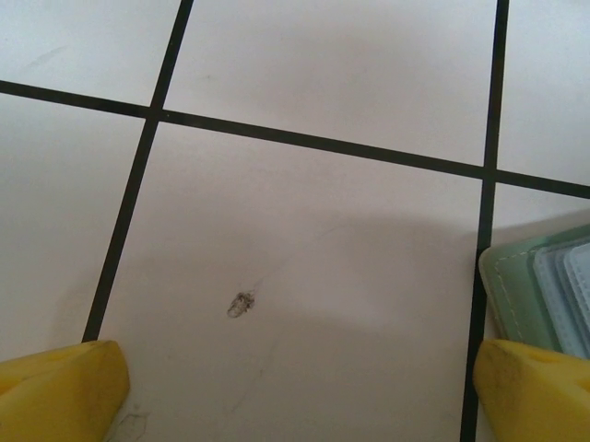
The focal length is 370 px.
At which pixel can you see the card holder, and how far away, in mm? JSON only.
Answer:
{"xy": [535, 286], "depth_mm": 98}

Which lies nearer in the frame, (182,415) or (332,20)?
(182,415)

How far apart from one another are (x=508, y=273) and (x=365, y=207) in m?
0.043

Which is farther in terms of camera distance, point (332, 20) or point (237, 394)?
point (332, 20)

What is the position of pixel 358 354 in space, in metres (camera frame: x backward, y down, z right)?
(-0.095, 0.034, 0.017)

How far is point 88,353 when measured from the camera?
0.261ft

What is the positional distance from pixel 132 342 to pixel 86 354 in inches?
0.64

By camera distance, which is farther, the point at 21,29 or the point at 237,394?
the point at 21,29

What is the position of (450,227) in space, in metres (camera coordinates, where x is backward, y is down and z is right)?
(-0.102, 0.001, 0.044)

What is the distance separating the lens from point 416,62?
112mm

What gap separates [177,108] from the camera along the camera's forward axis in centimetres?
10.8

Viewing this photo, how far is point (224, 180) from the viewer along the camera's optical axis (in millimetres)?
104

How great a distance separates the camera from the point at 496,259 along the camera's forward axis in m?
0.100

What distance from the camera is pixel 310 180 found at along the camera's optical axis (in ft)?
0.341

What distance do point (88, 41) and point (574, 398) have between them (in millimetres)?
150

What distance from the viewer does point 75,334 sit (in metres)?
0.095

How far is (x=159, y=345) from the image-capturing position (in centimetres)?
9.4

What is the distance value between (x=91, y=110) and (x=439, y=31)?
110 millimetres
